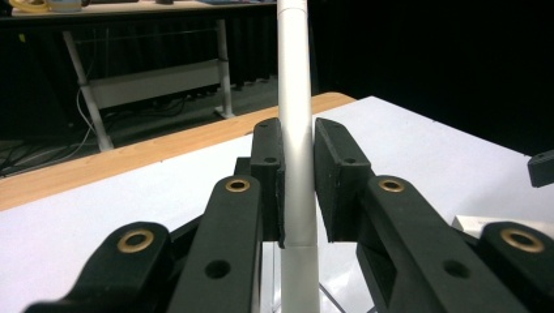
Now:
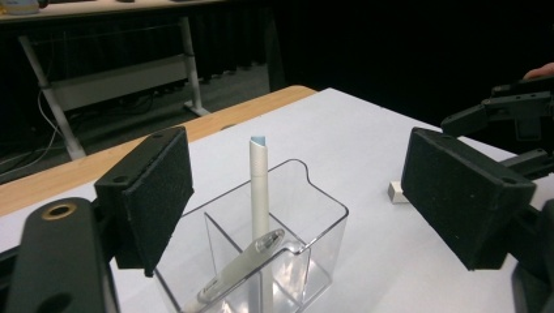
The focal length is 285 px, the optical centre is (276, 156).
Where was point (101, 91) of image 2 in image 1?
[135, 92]
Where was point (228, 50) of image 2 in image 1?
[262, 57]
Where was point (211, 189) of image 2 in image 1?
hidden
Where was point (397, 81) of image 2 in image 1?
[447, 94]
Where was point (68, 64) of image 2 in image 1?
[108, 64]
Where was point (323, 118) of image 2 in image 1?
[364, 128]
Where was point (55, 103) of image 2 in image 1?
[91, 101]
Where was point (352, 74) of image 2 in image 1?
[393, 85]
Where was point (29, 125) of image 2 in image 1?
[67, 121]
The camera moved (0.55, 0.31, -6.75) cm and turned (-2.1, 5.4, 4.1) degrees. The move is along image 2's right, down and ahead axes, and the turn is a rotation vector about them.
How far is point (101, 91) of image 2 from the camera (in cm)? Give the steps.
Same point in image 1: (135, 92)
Lens distortion: small
With the camera's turn undone = (135, 92) rotated by (2.1, -5.4, -4.1) degrees = (93, 89)
Shift in x = 93 − 101 = -8 px, too small to triangulate
Estimated depth ≈ 152.0 cm
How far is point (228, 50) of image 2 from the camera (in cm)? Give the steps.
Same point in image 1: (262, 57)
Lens distortion: small
With the camera's turn undone = (262, 57) rotated by (2.1, -5.4, -4.1) degrees = (227, 46)
Shift in y = 46 − 50 = -4 px, too small to triangulate
Estimated depth ≈ 239.6 cm
